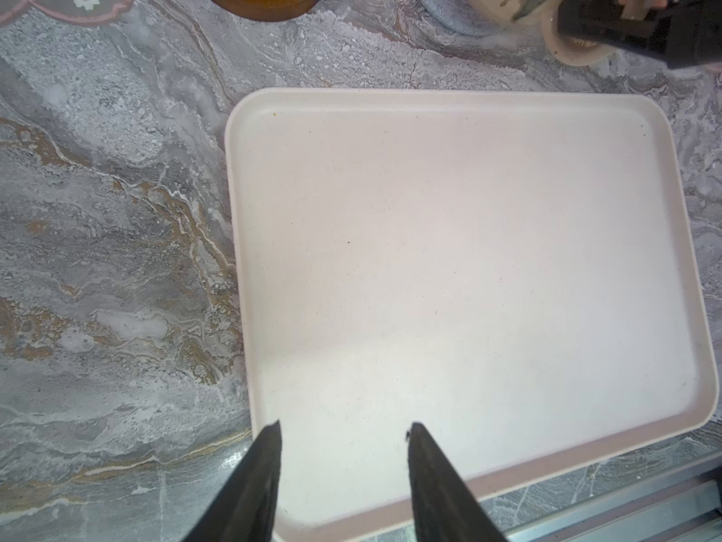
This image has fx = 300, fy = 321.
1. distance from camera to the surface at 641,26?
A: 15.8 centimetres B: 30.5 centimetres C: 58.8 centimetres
A
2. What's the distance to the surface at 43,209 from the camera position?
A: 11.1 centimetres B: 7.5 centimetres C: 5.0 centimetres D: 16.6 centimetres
D
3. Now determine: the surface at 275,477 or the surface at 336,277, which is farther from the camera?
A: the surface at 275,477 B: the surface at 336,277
B
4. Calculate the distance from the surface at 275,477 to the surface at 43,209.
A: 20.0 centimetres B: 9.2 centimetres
A
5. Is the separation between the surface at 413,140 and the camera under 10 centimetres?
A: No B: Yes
A
